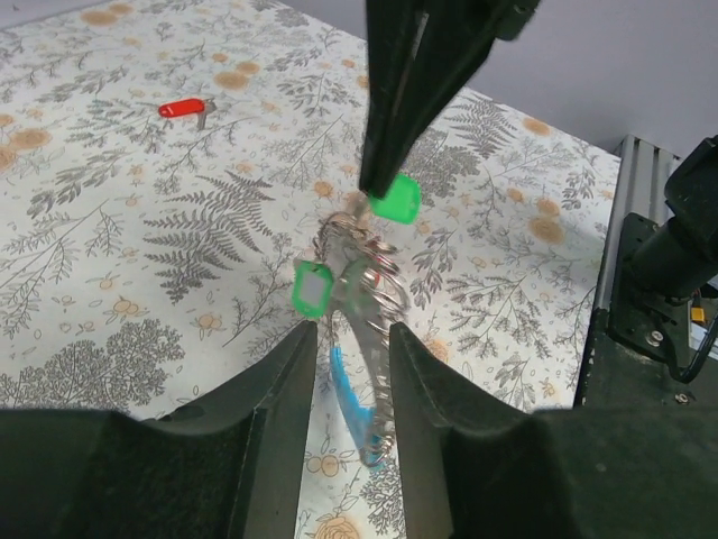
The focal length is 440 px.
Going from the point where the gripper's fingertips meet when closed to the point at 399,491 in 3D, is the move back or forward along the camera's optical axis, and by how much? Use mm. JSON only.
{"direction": "forward", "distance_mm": 124}

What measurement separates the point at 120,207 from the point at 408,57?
318mm

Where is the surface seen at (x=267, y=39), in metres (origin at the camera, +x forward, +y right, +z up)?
(0.608, -0.132, 0.330)

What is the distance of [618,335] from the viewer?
15.09 inches

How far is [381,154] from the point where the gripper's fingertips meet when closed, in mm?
68

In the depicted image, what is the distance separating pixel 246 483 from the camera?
59 millimetres

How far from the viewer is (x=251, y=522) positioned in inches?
2.72

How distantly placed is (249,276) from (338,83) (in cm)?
34.1

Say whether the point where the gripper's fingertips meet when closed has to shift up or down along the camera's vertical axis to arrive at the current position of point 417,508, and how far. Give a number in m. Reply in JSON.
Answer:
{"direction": "down", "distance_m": 0.025}

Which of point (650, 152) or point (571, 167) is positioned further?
point (650, 152)

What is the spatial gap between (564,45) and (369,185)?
598 millimetres

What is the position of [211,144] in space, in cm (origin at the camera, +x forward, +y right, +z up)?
(44.4, -15.3, 13.4)

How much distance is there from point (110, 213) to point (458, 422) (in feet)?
1.239

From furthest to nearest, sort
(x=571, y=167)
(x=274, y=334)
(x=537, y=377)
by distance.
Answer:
(x=571, y=167), (x=537, y=377), (x=274, y=334)

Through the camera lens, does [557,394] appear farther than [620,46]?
No

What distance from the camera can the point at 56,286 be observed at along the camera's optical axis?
12.26 inches

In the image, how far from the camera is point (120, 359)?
0.946 ft

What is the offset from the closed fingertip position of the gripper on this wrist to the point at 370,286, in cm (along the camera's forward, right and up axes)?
(5.0, 0.8, 1.3)

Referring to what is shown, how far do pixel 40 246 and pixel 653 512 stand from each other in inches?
15.81

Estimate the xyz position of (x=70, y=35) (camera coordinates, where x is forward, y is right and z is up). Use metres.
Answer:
(0.515, -0.348, 0.286)

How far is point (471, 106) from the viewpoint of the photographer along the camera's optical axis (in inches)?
23.95

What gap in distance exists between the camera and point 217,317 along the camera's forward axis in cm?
32.3

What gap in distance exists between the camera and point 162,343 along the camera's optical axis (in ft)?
0.990

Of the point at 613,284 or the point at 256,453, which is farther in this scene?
the point at 613,284

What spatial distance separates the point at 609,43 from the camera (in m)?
0.591

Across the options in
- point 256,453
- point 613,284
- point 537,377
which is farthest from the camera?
point 613,284

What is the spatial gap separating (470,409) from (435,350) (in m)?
0.273
